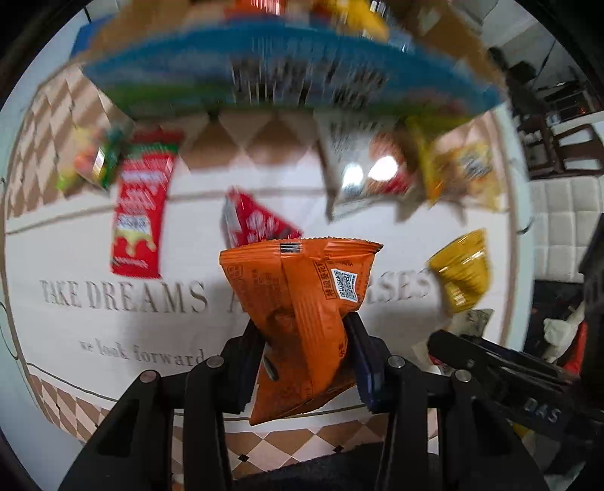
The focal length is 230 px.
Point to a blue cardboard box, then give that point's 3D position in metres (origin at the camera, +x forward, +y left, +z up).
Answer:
(283, 72), at (0.127, 0.014, 0.132)

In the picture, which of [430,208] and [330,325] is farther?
[430,208]

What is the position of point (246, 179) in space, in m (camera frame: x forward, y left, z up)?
(0.178, 0.047, 0.063)

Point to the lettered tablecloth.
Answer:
(94, 321)

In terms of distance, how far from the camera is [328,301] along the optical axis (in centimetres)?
9.4

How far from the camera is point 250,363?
81mm

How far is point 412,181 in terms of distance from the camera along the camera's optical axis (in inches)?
7.51

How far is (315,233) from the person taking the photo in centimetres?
18.9

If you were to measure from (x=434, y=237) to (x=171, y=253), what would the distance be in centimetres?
24.6

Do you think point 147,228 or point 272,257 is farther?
point 147,228

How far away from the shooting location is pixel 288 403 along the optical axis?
0.308 feet

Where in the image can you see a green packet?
[94,159]

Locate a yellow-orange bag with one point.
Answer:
(461, 170)

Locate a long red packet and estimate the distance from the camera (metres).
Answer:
[140,212], 0.163 metres

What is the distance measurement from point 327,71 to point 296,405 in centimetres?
20.5

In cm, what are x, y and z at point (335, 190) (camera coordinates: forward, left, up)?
(18.8, -2.7, 5.6)

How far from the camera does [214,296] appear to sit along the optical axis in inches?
7.04

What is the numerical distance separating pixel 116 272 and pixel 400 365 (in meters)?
0.225

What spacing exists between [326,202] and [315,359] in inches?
5.27

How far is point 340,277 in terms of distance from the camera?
3.92 inches

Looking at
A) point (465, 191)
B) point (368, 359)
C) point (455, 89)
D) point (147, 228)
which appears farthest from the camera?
point (465, 191)

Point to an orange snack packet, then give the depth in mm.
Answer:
(302, 302), 90 mm

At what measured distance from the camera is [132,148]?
0.514 ft
